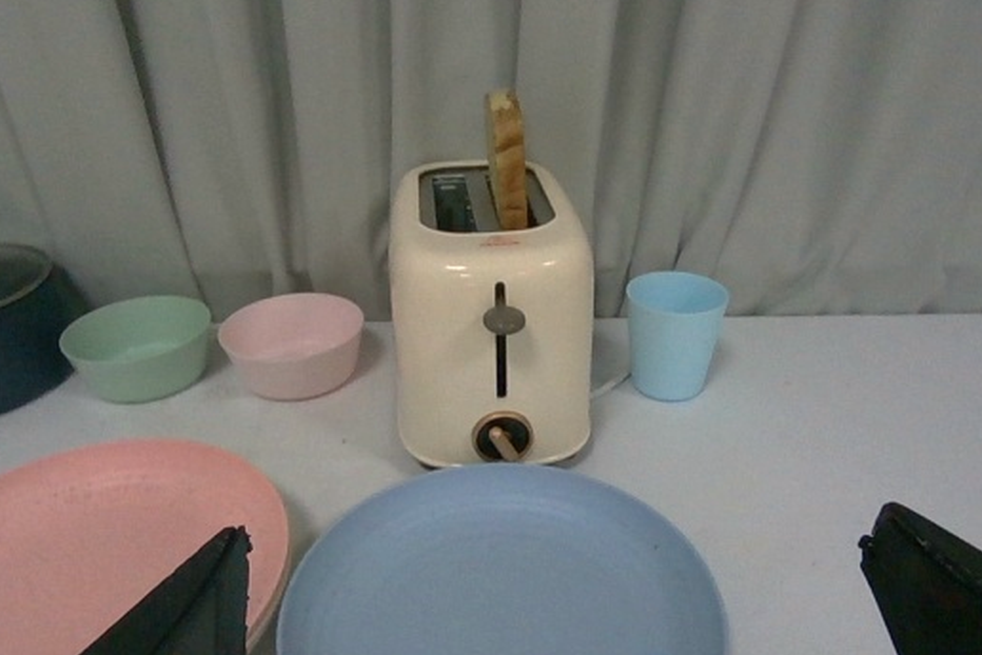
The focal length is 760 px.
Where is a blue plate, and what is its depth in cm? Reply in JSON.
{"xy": [503, 631], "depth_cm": 39.7}
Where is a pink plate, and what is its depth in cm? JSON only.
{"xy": [37, 591], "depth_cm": 42.8}
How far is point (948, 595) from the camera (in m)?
0.083
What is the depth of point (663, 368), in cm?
57.6
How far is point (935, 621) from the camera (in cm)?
8.6
